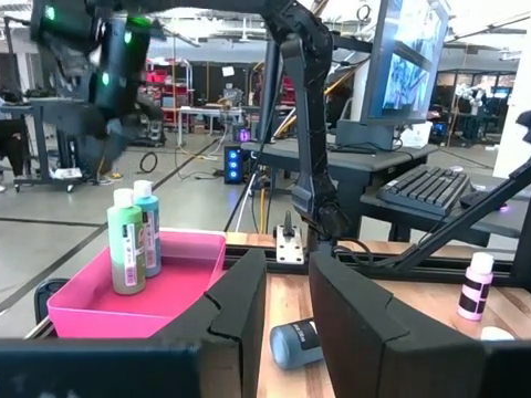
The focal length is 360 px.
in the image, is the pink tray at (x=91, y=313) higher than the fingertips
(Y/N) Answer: N
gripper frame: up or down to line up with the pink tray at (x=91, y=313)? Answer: down
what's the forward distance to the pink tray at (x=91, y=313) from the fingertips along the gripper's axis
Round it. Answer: approximately 24 cm
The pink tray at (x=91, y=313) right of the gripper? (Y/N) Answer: N
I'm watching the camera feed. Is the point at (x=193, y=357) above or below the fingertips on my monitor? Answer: below
